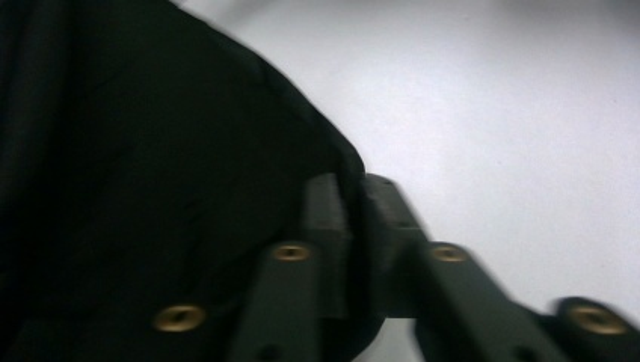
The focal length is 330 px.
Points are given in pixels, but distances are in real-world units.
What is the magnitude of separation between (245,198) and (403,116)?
3.00 inches

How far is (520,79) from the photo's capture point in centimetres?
15.2

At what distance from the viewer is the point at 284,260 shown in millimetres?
69

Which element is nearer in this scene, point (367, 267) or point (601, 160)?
point (367, 267)

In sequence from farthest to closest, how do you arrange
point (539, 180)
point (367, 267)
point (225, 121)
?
point (225, 121), point (539, 180), point (367, 267)

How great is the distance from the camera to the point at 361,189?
0.10m

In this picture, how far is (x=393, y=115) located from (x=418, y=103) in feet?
0.05

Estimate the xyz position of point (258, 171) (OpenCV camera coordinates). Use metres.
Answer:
(-0.027, -0.005, 0.147)

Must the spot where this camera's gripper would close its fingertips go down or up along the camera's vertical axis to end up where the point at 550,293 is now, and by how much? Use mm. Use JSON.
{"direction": "down", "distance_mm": 29}

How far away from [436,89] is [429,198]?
56 millimetres

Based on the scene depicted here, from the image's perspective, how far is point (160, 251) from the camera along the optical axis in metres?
0.12

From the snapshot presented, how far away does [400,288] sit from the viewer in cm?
7.6

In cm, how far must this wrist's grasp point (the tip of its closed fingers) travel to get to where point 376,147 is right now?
3.1

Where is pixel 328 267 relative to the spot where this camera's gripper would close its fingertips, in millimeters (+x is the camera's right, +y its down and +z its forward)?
(-8, 13, -35)

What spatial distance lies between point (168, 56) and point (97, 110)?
44 millimetres

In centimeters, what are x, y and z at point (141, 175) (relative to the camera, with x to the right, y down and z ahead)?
(-8.0, -0.3, 14.6)

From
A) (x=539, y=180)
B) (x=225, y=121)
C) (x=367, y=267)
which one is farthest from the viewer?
(x=225, y=121)

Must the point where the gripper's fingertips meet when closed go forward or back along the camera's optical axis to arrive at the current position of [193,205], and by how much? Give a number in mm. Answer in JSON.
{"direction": "forward", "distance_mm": 25}

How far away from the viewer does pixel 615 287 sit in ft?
0.35

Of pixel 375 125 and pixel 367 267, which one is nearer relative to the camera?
pixel 367 267

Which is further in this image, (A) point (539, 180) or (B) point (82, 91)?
(B) point (82, 91)

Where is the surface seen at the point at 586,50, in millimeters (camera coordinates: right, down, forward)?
(133, -65, 162)

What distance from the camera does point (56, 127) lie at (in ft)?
0.50

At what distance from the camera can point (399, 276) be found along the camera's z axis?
0.08 m

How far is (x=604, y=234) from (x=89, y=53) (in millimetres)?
244

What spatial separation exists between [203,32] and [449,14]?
5.17 inches

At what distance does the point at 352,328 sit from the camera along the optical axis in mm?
88
